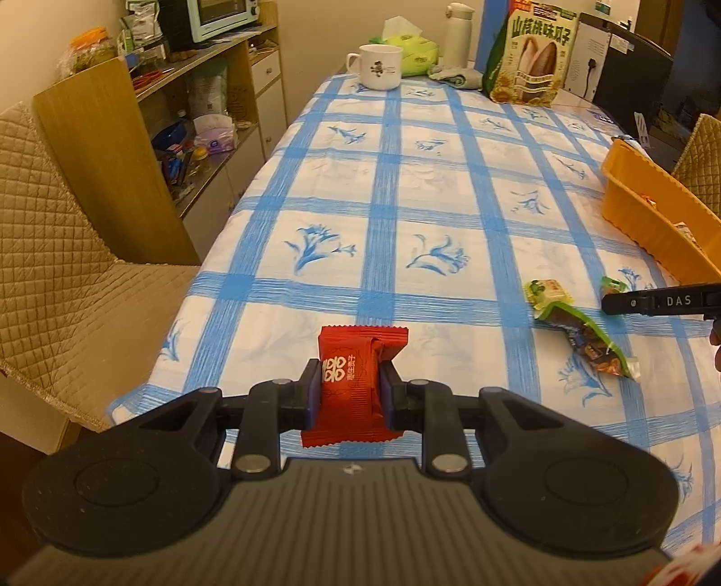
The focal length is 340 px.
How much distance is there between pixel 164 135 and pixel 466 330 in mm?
1121

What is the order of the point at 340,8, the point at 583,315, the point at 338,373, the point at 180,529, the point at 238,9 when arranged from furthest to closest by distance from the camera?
1. the point at 340,8
2. the point at 238,9
3. the point at 583,315
4. the point at 338,373
5. the point at 180,529

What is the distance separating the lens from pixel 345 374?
128 mm

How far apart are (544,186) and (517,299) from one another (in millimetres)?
212

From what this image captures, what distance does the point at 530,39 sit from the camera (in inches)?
17.66

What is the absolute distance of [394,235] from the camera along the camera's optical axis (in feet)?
1.028

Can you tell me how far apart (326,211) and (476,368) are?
209mm

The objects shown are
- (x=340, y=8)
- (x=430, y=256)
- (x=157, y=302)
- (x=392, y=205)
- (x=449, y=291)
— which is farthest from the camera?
(x=340, y=8)

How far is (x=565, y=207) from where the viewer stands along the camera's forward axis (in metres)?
0.353

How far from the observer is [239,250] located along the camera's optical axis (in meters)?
0.304

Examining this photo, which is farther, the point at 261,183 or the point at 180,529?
the point at 261,183

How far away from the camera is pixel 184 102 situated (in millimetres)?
1050

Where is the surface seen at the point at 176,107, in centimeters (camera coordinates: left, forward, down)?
(69.5, 106.5, -70.5)

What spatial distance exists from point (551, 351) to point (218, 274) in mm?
294

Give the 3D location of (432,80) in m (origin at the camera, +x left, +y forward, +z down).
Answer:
(-0.176, 0.621, -0.444)

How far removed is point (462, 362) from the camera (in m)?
0.233

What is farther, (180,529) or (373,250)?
(373,250)

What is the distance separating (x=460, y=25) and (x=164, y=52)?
30.70 inches

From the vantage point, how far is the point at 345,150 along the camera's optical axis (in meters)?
0.414

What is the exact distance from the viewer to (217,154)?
978mm

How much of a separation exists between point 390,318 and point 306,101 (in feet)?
4.629

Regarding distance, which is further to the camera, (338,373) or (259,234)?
(259,234)

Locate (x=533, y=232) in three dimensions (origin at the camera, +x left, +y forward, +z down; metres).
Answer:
(-0.195, 0.322, -0.057)
